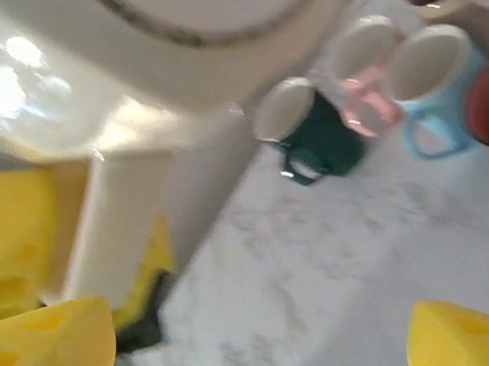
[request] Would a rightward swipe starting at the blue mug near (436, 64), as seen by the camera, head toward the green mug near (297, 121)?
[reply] no
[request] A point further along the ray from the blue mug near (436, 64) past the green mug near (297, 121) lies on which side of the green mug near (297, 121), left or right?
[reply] left
